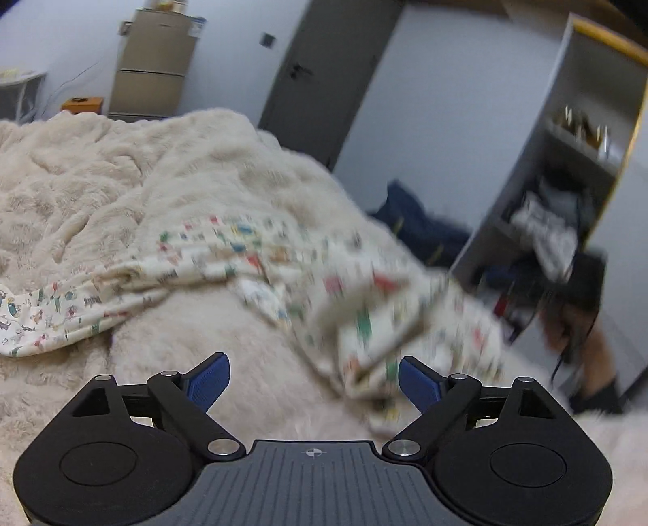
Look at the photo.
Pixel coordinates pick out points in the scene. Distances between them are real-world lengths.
[request] Straight-line distance, the spot at pixel (316, 384) to the spot at pixel (378, 378)? No need to be exact.
[reply] 5 cm
[request] The spot at pixel (143, 402) is how far from the camera? No need to be exact.
[reply] 8 cm
[request] Please tell me the depth of the spot at pixel (450, 139) as seen from the camera. No need to be exact.
[reply] 167 cm
[request] Which of the spot at pixel (518, 184) and the spot at pixel (223, 144) is at the front, depth-wise?
[reply] the spot at pixel (223, 144)
[request] Could you figure out which of the spot at pixel (316, 384) and the spot at pixel (378, 378) is farther away?
[reply] the spot at pixel (316, 384)
[request] depth from camera for the spot at pixel (349, 338)
No need to be exact.
[reply] 18 cm
[request] Distance between the spot at pixel (143, 402) and the spot at pixel (223, 144) please
No need to be exact.
[reply] 63 cm
